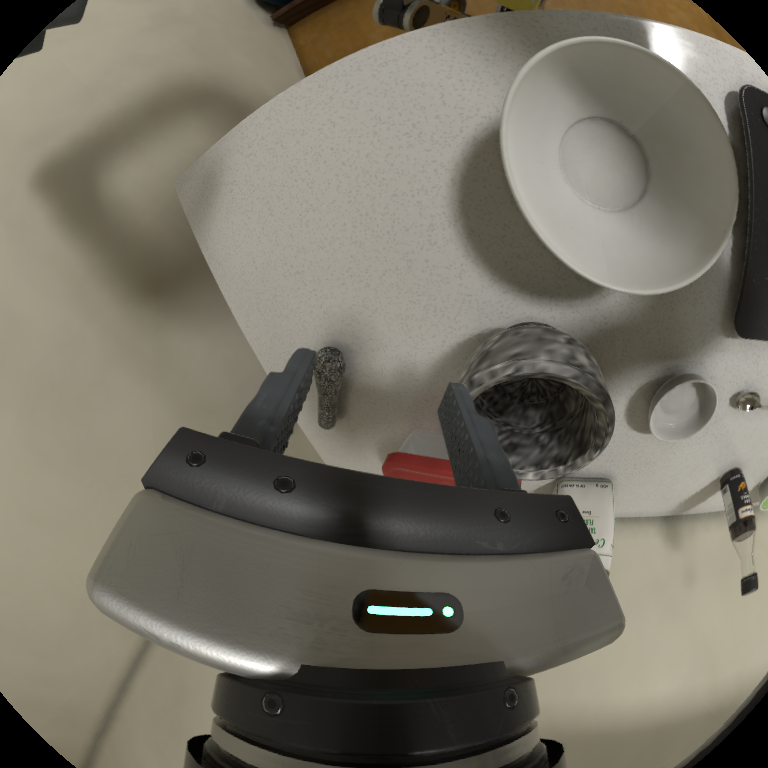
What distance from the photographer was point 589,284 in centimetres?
18.9

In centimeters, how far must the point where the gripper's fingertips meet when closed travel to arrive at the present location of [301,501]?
10.3

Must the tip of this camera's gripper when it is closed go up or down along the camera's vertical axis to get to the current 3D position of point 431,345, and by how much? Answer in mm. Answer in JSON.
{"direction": "up", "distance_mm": 38}

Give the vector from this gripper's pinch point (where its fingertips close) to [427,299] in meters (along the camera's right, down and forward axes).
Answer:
(0.041, -0.076, 0.107)

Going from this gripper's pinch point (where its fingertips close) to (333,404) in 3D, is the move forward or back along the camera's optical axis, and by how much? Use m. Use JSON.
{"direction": "forward", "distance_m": 0.230}

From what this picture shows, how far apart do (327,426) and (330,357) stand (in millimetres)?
135

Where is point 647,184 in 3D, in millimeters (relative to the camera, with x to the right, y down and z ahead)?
(180, -137, 111)

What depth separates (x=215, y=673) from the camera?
29.4 centimetres

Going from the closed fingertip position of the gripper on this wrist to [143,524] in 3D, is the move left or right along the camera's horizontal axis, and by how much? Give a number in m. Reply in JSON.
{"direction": "left", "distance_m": 0.040}

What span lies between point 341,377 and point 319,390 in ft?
0.120

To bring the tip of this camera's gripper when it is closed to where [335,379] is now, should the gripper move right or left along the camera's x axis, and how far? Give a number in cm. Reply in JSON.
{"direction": "left", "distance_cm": 5.3}

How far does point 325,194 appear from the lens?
222 millimetres

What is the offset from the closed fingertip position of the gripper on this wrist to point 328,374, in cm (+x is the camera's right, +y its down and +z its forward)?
(-5.9, -1.0, 17.1)

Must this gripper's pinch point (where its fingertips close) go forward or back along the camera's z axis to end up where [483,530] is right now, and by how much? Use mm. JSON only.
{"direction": "back", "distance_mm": 95}

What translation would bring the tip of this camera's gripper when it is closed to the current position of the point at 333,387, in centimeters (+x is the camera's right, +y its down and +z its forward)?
(-5.7, 0.5, 19.3)

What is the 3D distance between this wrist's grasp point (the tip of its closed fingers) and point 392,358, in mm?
172

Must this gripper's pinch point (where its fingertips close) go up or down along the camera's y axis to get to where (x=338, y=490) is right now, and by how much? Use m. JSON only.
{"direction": "down", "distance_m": 0.023}

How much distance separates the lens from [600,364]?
0.743 ft

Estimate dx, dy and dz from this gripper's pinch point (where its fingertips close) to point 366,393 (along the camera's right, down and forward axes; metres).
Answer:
(-0.020, 0.013, 0.225)

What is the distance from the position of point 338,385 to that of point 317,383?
0.025 m
